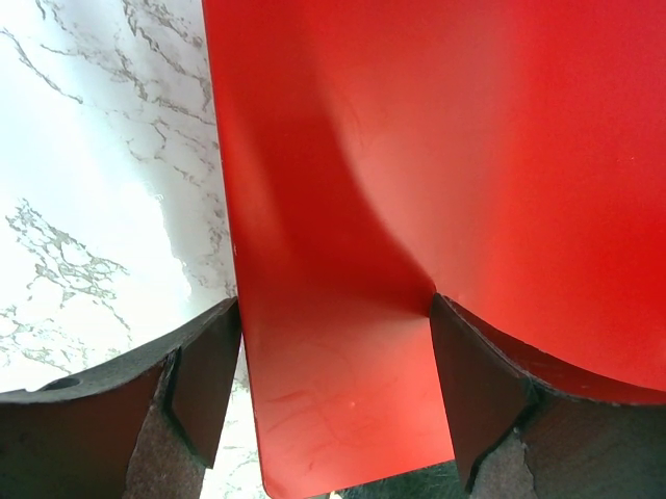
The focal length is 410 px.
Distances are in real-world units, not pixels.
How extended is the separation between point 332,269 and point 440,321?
0.039 meters

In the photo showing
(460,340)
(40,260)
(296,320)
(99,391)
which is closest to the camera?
(99,391)

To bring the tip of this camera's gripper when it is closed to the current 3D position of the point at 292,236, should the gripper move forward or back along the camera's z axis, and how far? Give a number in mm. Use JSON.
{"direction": "back", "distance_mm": 21}

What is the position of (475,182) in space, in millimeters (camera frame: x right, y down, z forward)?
(47, -24, 141)

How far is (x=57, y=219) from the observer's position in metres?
0.164

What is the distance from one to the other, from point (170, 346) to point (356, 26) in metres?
0.102

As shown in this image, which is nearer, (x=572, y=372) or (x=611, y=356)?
(x=572, y=372)

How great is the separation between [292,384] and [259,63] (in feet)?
0.342

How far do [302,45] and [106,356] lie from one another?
16.6 centimetres

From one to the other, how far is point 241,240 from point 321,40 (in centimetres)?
6.3

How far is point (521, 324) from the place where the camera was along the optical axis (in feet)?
0.537

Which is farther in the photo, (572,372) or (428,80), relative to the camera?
(428,80)

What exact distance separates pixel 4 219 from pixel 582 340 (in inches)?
9.59

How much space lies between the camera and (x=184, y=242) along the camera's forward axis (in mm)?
182

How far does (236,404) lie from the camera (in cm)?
22.3

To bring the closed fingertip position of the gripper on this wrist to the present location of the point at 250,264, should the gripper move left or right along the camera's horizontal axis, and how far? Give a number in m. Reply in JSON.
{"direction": "left", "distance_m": 0.026}

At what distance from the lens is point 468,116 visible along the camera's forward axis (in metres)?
0.136

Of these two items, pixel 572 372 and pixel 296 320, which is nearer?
pixel 572 372

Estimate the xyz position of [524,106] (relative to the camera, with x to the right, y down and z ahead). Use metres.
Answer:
(0.065, -0.050, 0.141)

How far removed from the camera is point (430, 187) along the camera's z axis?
13.7 centimetres

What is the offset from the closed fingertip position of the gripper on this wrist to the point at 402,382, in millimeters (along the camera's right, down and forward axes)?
(26, 32, 7)

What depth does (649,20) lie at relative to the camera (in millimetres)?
153

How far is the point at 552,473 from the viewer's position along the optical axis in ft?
0.217

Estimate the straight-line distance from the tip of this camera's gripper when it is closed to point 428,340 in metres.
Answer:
0.039

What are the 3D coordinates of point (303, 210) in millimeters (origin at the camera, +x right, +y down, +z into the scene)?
(-11, -12, 127)

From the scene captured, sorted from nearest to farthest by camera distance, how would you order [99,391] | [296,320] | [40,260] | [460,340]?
[99,391]
[460,340]
[296,320]
[40,260]

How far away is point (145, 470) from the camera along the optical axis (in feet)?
0.246
